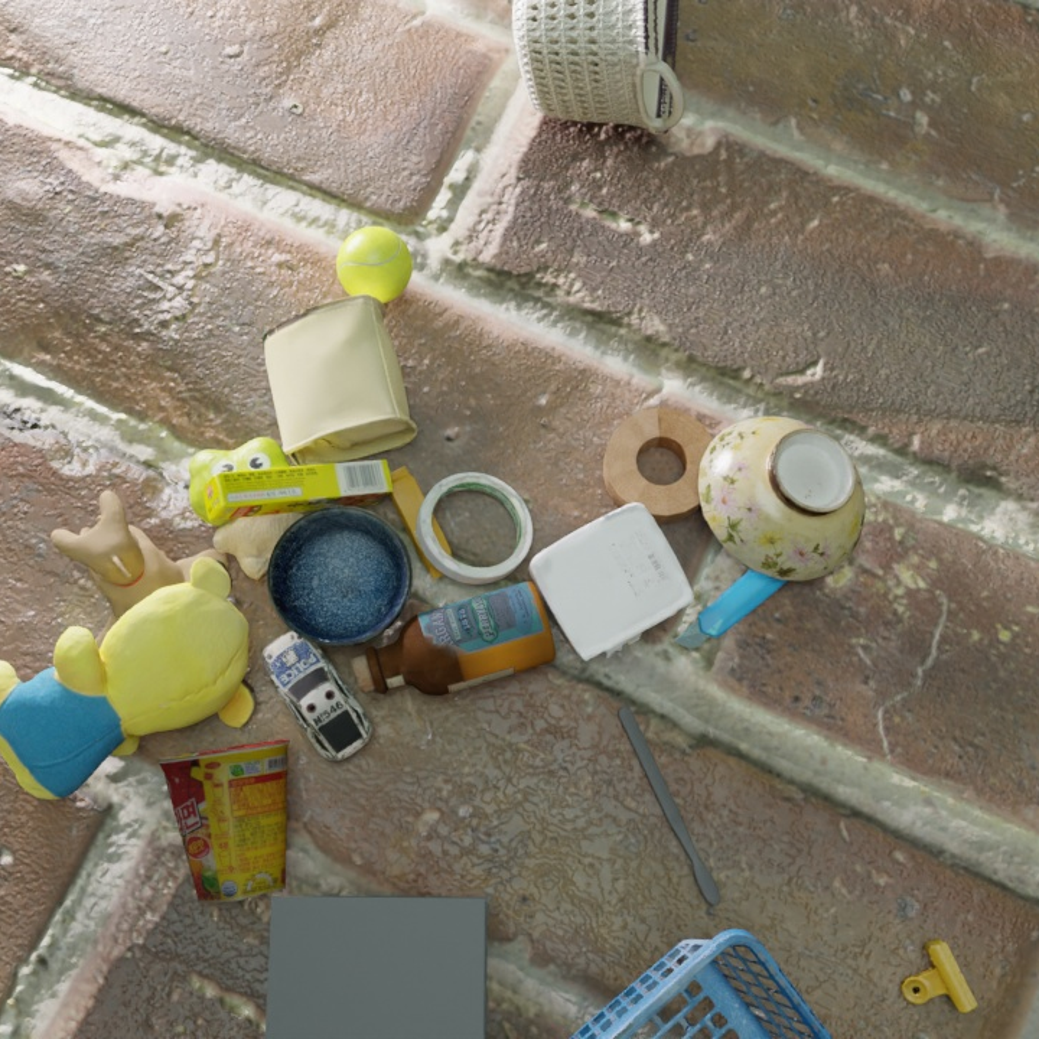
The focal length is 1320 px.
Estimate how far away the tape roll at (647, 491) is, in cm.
110.5
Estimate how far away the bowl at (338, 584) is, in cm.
106.7
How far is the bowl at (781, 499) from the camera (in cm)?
106.2
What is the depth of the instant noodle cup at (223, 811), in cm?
100.7
